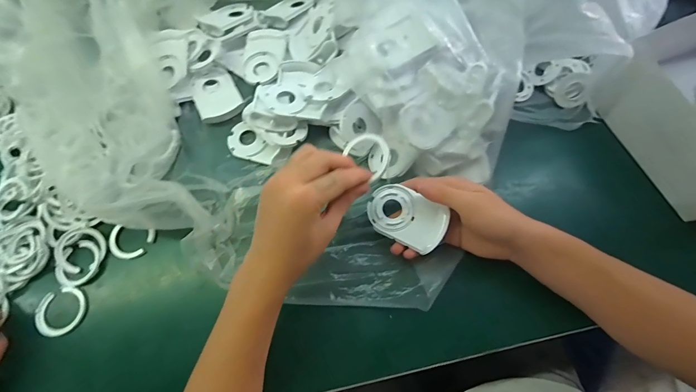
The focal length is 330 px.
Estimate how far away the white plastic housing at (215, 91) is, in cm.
45.1
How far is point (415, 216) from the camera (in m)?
0.34
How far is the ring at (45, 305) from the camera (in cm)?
36.6
